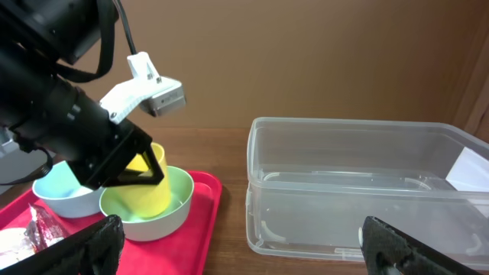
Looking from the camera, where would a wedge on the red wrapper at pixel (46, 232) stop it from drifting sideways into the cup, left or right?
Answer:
right
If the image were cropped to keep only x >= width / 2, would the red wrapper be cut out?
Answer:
yes
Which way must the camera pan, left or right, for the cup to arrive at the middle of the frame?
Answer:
left
